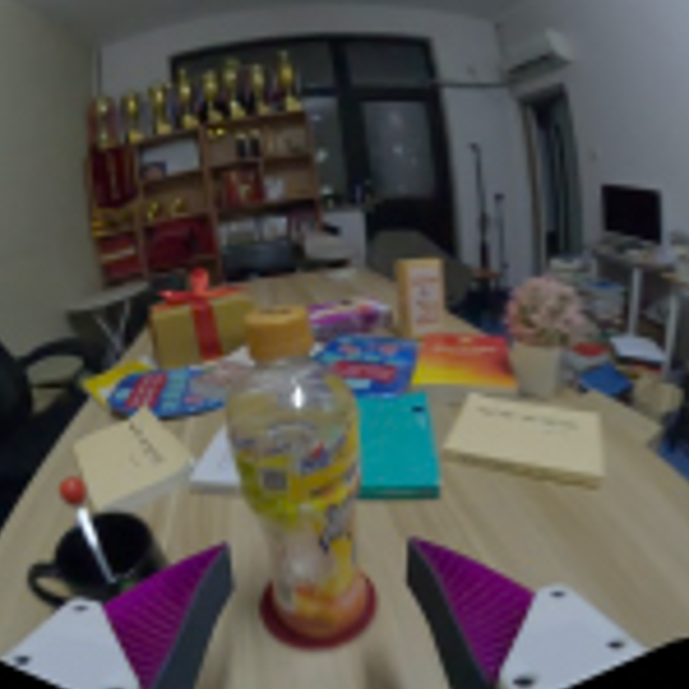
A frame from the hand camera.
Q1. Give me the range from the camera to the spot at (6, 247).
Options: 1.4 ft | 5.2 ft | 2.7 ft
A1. 5.2 ft

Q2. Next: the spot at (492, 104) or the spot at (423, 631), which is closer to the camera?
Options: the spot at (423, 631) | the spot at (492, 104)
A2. the spot at (423, 631)

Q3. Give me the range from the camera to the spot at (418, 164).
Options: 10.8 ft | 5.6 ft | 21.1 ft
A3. 10.8 ft

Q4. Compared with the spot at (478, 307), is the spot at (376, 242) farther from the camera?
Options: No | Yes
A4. No

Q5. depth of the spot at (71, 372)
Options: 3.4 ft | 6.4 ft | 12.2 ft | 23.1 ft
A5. 6.4 ft

